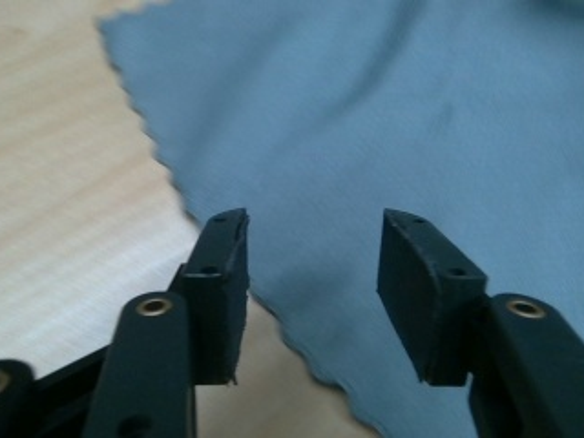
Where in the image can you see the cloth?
[437,119]

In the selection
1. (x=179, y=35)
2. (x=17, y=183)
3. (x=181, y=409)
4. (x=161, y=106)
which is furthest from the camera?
(x=179, y=35)

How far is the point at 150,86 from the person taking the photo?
0.188 metres

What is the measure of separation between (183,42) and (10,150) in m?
0.098

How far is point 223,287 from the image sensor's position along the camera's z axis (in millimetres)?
70

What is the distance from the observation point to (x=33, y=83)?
17.9cm

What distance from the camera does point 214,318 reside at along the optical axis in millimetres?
71

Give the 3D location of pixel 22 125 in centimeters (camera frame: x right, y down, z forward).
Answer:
(-12.0, -4.2, 16.9)

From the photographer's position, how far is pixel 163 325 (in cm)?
6.2

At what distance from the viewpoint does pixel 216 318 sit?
71 mm

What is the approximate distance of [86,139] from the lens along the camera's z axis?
0.169 meters

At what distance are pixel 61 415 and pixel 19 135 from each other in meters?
0.152

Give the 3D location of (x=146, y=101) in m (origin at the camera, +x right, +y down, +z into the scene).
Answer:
(-0.069, -0.056, 0.184)

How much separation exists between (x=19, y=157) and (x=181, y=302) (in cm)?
14.2

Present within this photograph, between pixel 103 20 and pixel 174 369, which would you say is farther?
pixel 103 20

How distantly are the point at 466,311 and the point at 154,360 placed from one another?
53 mm

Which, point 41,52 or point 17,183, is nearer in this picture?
point 17,183

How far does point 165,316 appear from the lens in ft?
0.212
